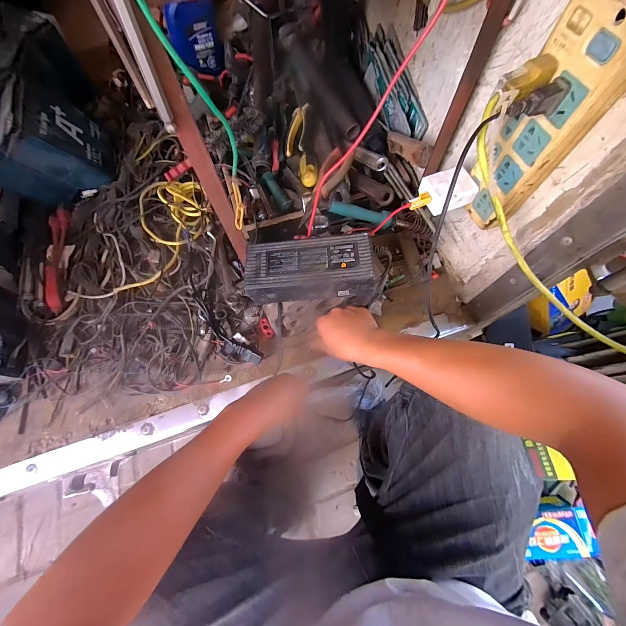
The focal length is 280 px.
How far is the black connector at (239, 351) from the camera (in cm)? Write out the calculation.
Endpoints: (222, 345), (260, 362)
True size ≈ 7.8 cm
Apparent size = √((260 - 222)² + (362 - 345)²) = 42 px
Depth = focal length · true size / apparent size = 280 · 7.8 / 42 = 52.0 cm
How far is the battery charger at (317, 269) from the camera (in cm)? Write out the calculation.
Endpoints: (245, 270), (375, 270)
True size ≈ 17.5 cm
Apparent size = 375 - 245 = 130 px
Depth = focal length · true size / apparent size = 280 · 17.5 / 130 = 37.7 cm
